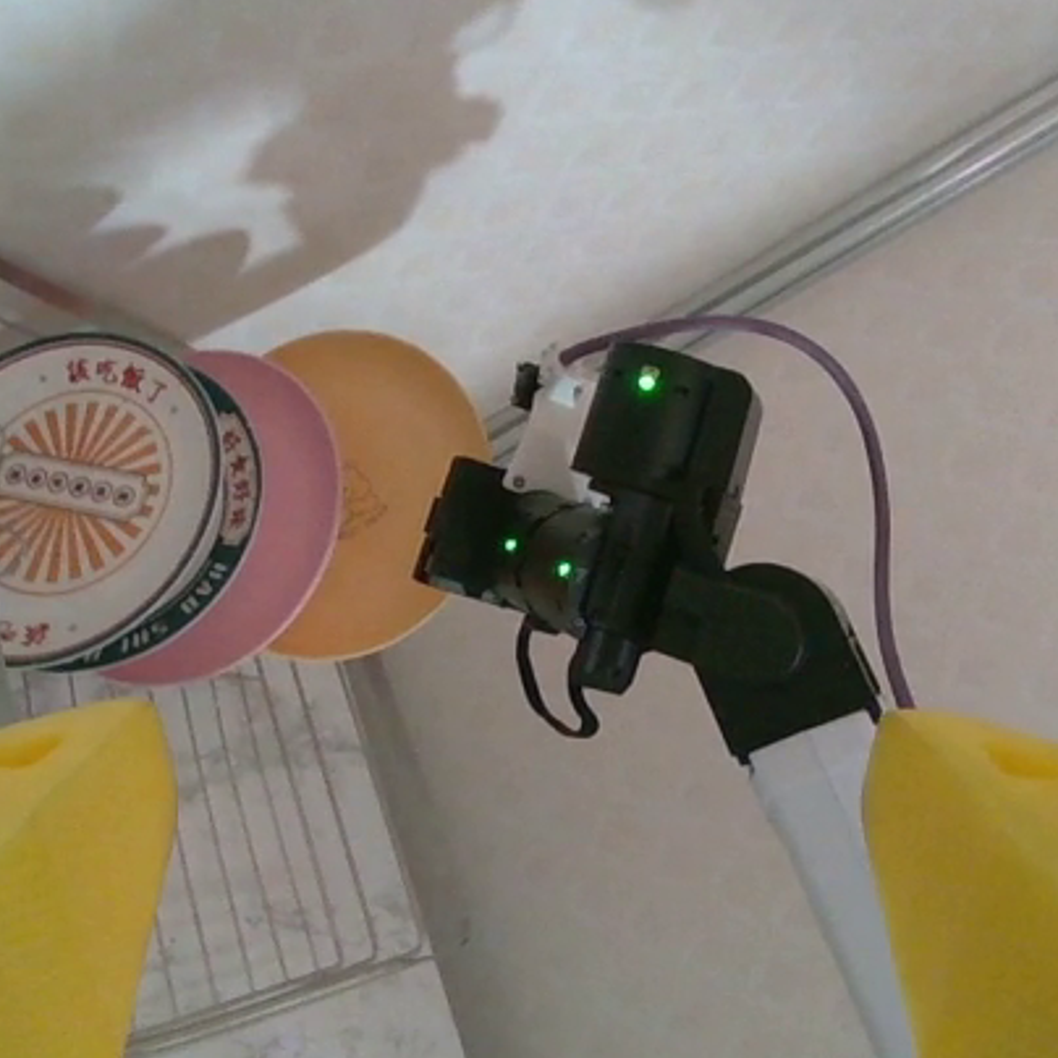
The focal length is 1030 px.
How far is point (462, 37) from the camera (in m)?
0.540
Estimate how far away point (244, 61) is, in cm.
50.5
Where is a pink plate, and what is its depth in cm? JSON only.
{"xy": [294, 535], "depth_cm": 54.7}
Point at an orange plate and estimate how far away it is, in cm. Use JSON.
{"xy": [399, 412], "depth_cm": 62.8}
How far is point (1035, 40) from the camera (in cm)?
73.4
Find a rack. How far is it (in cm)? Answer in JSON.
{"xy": [289, 896], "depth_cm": 66.2}
